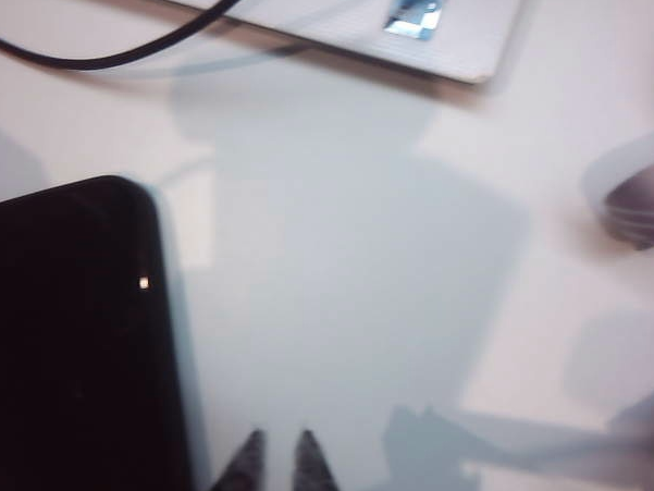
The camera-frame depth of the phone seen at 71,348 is 16 cm.
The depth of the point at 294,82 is 16 cm.
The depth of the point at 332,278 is 15 cm.
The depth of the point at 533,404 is 14 cm.
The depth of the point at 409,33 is 15 cm.
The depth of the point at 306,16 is 16 cm.
